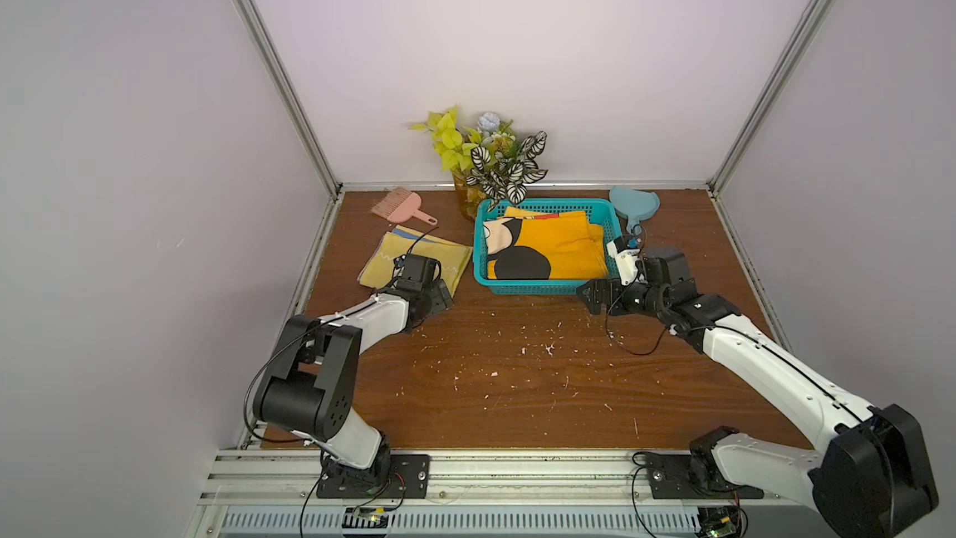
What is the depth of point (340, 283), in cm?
102.2
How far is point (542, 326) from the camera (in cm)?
94.3
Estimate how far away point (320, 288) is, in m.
1.024
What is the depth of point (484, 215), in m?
1.042
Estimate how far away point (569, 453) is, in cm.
77.8
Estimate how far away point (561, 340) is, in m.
0.923
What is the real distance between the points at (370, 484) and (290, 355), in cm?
35.6
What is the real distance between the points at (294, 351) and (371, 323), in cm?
11.2
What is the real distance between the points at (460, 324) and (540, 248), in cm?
26.9
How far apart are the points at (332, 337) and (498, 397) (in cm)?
45.1
